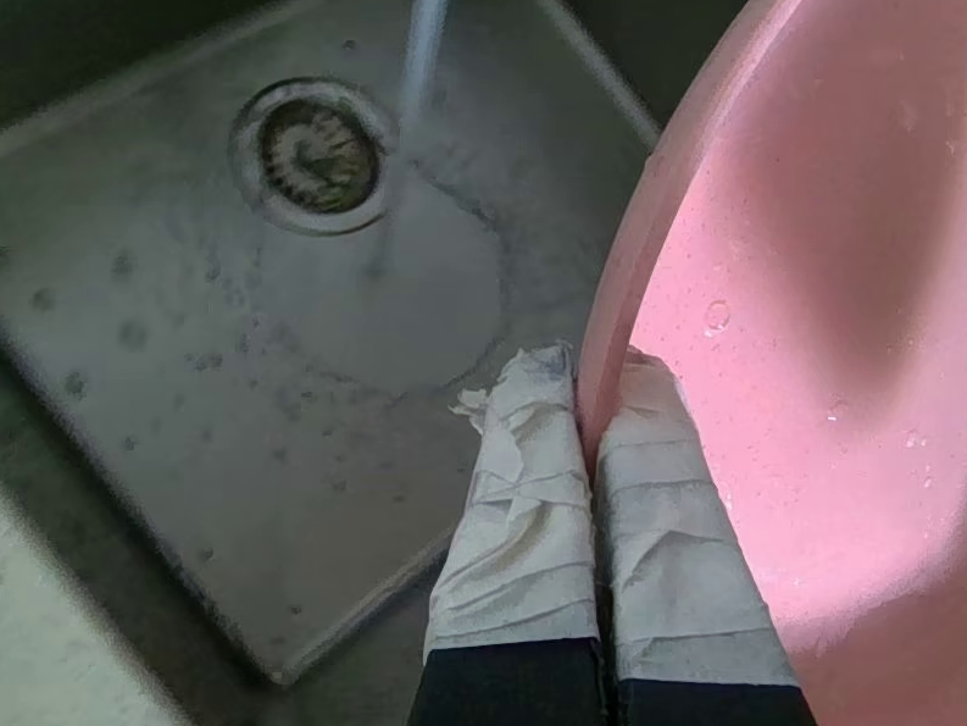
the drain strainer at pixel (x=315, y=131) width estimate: 106 mm
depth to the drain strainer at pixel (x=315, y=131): 577 mm
